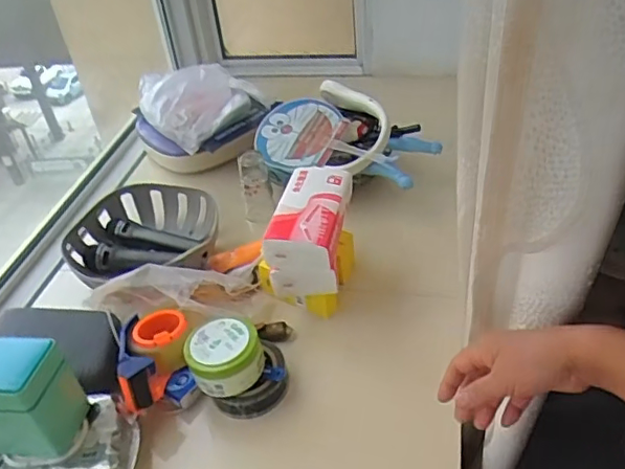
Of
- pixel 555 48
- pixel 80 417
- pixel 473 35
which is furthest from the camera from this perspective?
pixel 80 417

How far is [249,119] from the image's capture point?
1.256 meters

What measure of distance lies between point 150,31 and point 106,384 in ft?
3.593

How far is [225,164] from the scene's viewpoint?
119.4 cm

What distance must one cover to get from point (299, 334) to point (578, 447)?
38.8 cm

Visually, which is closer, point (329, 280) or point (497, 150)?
point (497, 150)

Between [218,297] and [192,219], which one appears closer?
[218,297]

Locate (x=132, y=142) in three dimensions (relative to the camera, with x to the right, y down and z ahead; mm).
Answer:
(-392, -199, 1294)

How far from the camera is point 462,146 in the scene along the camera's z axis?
62.7 centimetres

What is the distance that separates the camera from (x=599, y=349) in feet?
1.504

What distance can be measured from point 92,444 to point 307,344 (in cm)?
31.2

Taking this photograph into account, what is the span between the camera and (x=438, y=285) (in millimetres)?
915

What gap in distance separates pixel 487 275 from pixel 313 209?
0.942 feet

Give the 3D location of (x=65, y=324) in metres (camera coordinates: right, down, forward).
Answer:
(-0.343, 0.124, 0.824)

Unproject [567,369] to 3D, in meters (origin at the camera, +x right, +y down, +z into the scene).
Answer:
(0.203, 0.107, 0.474)

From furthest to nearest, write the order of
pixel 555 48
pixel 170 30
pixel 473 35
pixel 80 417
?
pixel 170 30, pixel 80 417, pixel 473 35, pixel 555 48

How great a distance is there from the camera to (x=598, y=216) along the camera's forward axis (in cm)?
45.6

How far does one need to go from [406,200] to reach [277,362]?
0.420 m

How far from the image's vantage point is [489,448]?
2.274 feet

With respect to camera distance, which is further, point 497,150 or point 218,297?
point 218,297

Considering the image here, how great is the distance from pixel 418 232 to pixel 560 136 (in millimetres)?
574

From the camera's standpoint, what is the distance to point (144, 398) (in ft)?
2.480

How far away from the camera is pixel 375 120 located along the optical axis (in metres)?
1.120
